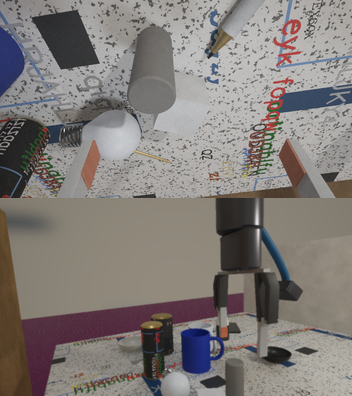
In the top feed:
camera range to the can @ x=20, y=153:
234 millimeters
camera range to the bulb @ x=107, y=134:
226 millimeters
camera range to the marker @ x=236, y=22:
190 millimeters
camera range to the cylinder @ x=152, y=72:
141 millimeters
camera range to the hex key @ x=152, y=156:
330 millimeters
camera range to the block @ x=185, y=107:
209 millimeters
